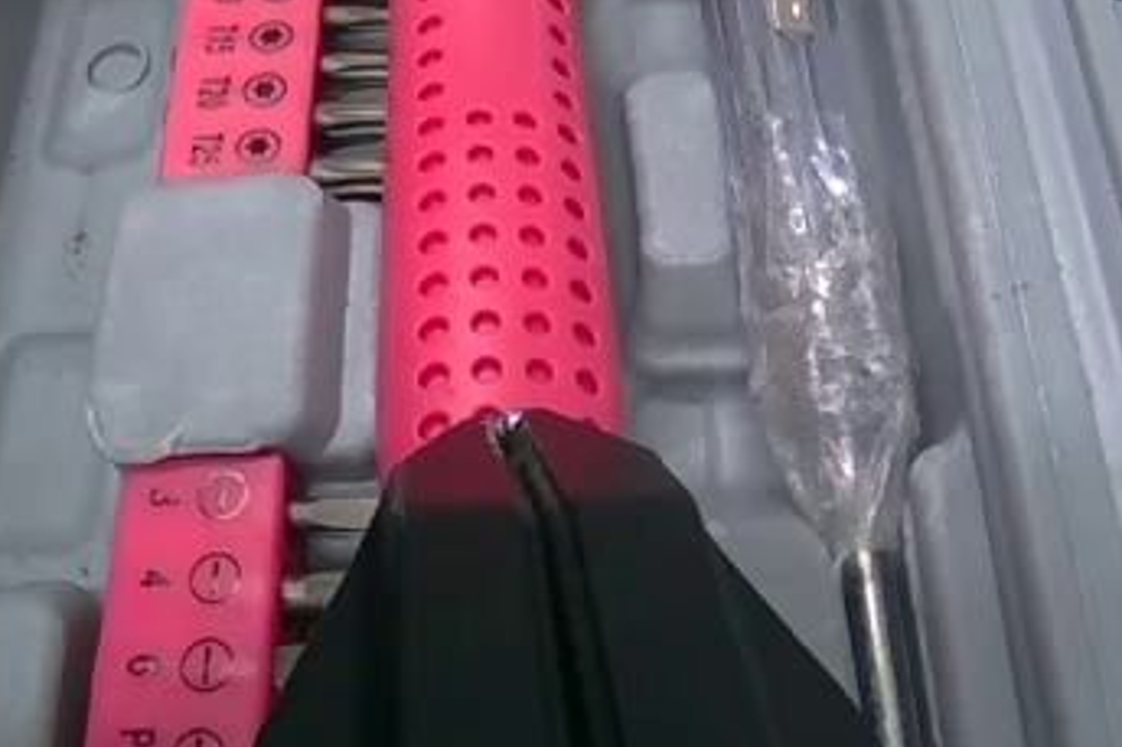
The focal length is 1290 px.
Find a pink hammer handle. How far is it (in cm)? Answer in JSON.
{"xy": [490, 167], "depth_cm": 13.1}
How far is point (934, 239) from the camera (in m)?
0.126
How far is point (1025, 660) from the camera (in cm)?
10.6
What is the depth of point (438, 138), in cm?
13.5
